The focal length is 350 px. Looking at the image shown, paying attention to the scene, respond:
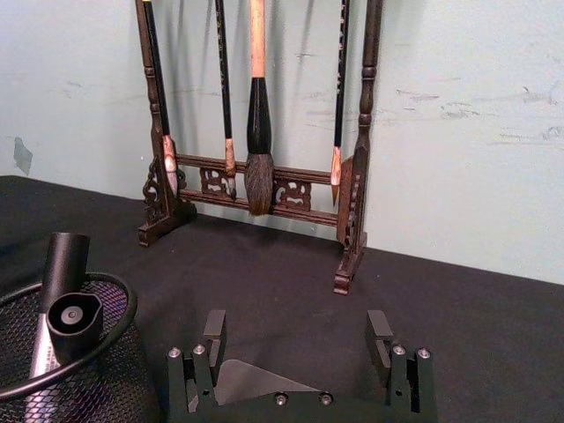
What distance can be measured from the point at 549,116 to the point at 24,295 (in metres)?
0.419

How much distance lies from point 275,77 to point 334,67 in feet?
0.230

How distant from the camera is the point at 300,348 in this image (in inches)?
10.94

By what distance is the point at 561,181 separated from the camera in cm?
31.4

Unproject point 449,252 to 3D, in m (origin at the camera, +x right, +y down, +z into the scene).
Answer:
(0.189, 0.045, 0.383)

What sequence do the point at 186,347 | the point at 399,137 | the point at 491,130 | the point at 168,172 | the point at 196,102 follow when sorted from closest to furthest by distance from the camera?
the point at 186,347, the point at 491,130, the point at 399,137, the point at 168,172, the point at 196,102

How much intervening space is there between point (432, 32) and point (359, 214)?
18.0cm

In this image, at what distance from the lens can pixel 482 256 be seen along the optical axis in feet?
1.211

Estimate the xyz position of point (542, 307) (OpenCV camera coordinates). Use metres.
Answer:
(0.240, 0.088, 0.314)

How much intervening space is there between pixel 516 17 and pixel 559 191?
15.9 cm

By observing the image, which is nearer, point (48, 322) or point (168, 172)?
point (48, 322)

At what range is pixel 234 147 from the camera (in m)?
0.455

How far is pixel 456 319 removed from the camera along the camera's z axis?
0.303m

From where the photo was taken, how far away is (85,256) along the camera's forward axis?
207mm

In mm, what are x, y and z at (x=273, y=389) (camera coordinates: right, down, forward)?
(-4, 126, 243)

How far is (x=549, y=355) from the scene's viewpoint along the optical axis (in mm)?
265

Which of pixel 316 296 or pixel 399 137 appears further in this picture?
pixel 399 137

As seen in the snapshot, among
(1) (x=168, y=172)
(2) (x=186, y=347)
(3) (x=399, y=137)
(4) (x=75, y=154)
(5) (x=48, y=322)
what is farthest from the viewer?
(4) (x=75, y=154)

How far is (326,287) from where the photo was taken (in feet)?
1.151

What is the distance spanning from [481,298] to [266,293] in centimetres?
20.7

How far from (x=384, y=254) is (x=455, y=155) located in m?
0.134

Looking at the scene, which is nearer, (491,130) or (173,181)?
(491,130)

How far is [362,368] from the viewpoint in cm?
25.8
